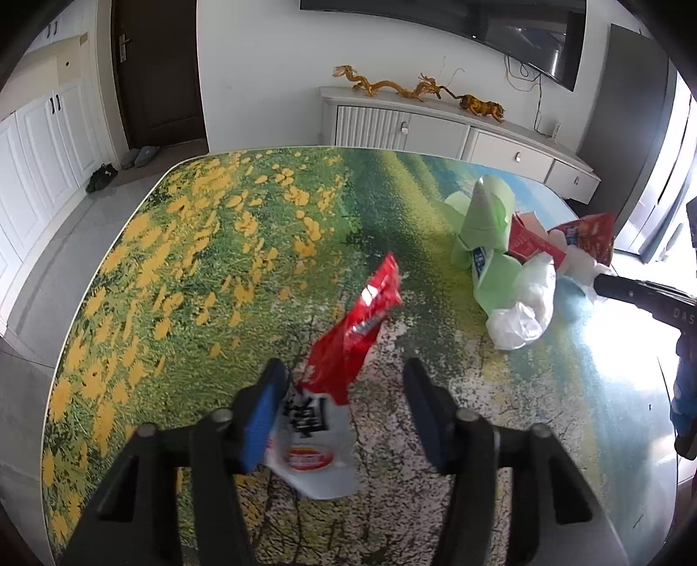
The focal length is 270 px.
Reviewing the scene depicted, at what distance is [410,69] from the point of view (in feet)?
2.892

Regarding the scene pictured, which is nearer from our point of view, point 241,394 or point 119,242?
point 241,394

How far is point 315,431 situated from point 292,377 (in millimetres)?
30

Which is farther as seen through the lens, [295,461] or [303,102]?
[303,102]

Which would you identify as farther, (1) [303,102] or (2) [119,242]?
(1) [303,102]

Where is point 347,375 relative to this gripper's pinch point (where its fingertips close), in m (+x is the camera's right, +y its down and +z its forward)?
(0.001, 0.002, -0.016)

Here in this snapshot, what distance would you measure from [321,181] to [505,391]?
0.773ft

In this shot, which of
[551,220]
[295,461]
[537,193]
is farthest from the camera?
[537,193]

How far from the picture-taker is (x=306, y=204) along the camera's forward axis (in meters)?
0.219

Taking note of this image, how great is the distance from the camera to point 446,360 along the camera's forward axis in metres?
0.138

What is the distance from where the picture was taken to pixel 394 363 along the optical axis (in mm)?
136

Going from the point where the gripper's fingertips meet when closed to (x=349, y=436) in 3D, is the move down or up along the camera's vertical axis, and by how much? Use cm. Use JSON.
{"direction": "down", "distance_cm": 3.1}

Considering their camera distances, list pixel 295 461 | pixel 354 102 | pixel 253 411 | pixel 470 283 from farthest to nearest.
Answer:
pixel 354 102
pixel 470 283
pixel 295 461
pixel 253 411

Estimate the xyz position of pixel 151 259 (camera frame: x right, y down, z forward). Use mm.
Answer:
(-155, -27, 172)

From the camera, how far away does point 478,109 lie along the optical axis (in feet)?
3.091

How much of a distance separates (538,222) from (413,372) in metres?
0.187

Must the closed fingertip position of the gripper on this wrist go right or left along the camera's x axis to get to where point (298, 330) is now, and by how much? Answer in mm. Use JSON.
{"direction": "left", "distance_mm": 25}

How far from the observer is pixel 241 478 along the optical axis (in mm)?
93

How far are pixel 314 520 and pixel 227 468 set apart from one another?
2.51 inches

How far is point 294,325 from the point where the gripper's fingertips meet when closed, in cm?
3.6

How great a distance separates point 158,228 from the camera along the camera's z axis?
0.642 ft

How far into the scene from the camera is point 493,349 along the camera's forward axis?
0.143 metres

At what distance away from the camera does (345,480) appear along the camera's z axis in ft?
0.319

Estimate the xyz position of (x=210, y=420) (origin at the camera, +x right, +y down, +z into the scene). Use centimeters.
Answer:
(-4.1, 3.9, 6.8)

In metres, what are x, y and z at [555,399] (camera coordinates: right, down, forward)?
(0.134, 0.067, 0.121)

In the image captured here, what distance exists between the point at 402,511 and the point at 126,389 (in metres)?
0.160

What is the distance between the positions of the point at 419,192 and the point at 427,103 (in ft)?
3.304
